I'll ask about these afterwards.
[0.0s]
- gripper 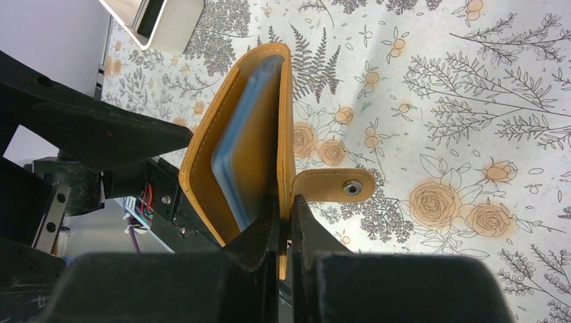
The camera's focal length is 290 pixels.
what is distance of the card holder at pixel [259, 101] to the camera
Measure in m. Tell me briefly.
It's roughly 0.122 metres from the lens.
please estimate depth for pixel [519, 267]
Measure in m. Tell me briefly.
Its depth is about 0.218 metres.
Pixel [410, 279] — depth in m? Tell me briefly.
Its depth is about 0.031 metres.
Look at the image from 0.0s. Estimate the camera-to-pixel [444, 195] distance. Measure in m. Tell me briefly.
Depth: 0.245 metres.
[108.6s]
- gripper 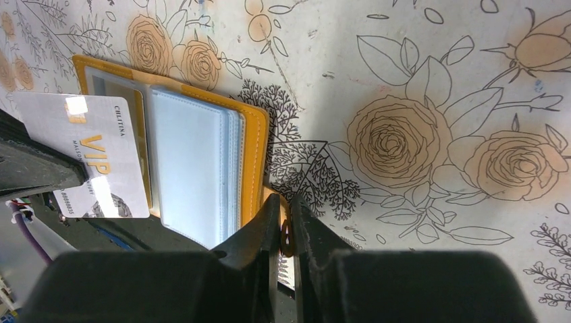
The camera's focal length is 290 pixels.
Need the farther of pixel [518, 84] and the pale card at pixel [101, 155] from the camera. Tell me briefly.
The pale card at pixel [101, 155] is further away.
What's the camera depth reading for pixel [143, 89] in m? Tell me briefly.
The depth is 0.166 metres.
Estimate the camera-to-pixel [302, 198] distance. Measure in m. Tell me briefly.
Estimated at 0.133 metres.
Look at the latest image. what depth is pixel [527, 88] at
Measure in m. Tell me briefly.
Roughly 0.092 metres from the viewpoint.
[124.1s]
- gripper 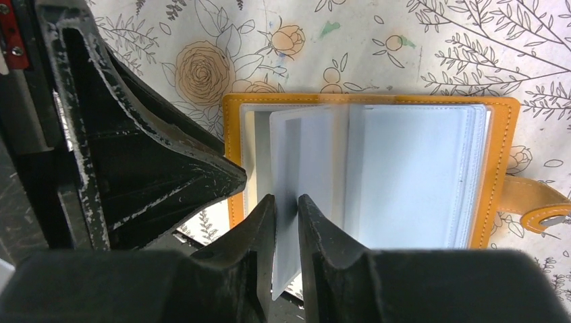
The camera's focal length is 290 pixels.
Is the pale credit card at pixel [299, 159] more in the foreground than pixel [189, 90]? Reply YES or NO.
YES
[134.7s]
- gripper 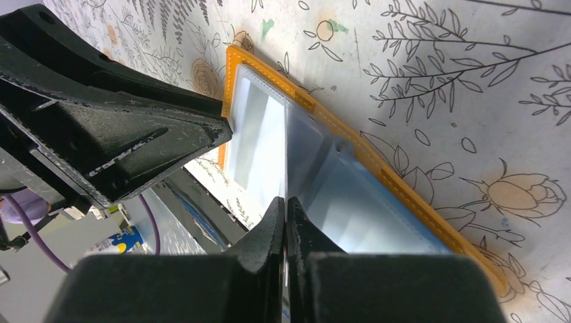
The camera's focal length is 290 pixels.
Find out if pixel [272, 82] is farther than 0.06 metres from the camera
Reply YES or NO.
YES
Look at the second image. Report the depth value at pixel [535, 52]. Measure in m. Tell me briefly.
I'd say 0.088 metres.
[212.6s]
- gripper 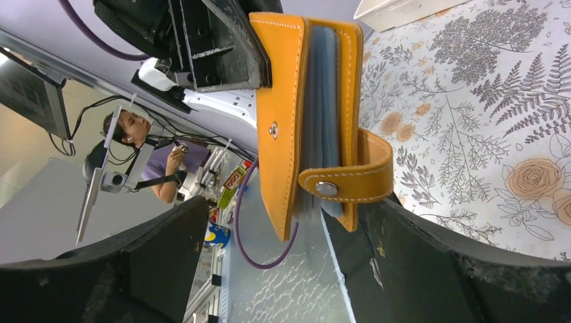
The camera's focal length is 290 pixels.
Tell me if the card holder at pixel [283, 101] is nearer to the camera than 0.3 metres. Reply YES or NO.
YES
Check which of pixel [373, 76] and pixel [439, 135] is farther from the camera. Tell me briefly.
I think pixel [373, 76].
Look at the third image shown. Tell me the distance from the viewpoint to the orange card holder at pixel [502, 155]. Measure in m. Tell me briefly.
Its depth is about 0.152 metres.
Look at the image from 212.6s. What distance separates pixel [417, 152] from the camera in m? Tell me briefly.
That's 0.377 metres.
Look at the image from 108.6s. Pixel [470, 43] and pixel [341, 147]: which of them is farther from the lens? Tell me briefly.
Pixel [341, 147] is further.
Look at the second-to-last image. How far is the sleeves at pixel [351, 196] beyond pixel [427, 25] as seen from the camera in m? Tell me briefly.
Close to 0.038 metres.
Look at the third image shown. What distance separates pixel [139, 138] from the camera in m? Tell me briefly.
It's 0.109 metres away.
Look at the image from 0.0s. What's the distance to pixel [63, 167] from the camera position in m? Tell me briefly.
That's 0.363 metres.
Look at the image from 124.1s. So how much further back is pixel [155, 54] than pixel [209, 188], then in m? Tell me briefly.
About 0.032 metres further away.
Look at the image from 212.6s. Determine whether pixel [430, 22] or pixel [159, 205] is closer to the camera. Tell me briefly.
The nearer one is pixel [430, 22].
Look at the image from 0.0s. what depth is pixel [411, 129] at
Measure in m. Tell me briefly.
Maybe 0.258 metres.
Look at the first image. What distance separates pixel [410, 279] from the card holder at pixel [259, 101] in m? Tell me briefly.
The distance is about 0.101 metres.
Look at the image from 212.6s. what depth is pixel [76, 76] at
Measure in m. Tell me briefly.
Somewhere near 0.686 metres.
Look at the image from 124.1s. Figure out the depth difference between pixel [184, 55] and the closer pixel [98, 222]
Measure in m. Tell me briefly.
Pixel [184, 55] sits 0.078 metres further back.
